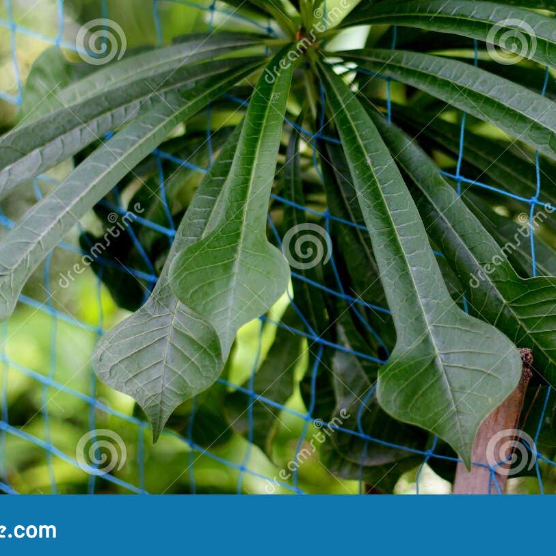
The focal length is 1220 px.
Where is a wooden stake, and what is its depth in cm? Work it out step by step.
Location: (496, 443)
Edge pixels: (473, 495), (530, 350)
Apparent span = √((530 − 473)² + (495 − 350)²) = 156 px
Physical span ≈ 10.8 cm
Distance = focal length × physical span / apparent span = 1220 × 10.8 / 156 = 84.5 cm
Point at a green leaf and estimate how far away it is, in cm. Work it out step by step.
Location: (418, 299)
Edge pixels: (322, 65), (470, 457)
Apparent span = √((470 − 322)² + (457 − 65)²) = 419 px
Physical span ≈ 25.3 cm
Distance = focal length × physical span / apparent span = 1220 × 25.3 / 419 = 73.7 cm
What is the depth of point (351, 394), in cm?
94.9
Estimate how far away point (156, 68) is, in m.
0.915
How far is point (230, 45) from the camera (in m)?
0.918
